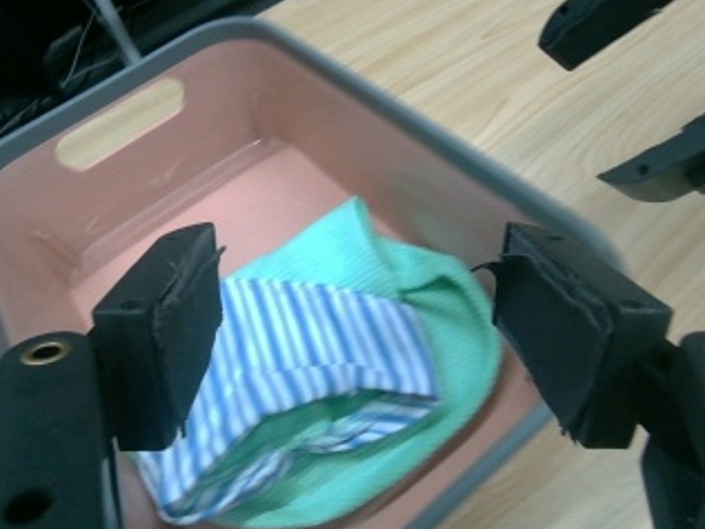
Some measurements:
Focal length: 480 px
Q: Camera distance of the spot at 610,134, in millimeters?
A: 307 millimeters.
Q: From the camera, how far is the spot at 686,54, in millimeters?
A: 337 millimeters.
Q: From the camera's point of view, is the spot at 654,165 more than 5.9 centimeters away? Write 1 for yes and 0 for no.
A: 1
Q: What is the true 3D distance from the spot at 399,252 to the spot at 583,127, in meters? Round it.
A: 0.16 meters.
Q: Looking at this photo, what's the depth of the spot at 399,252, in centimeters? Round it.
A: 26 centimeters.
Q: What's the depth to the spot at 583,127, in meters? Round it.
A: 0.31 meters.
